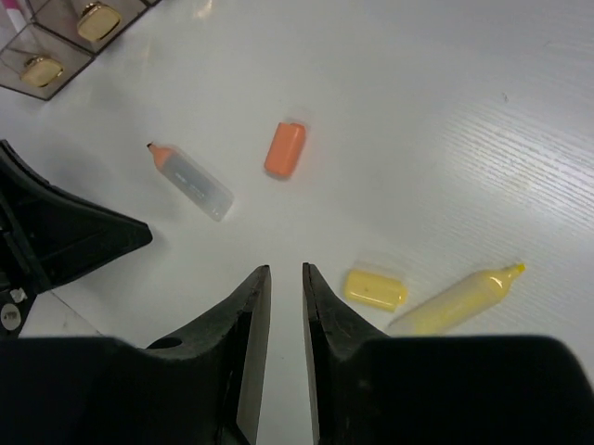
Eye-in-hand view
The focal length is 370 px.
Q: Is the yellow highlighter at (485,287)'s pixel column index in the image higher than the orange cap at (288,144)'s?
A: yes
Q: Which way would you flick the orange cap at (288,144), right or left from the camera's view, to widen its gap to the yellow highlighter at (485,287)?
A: left
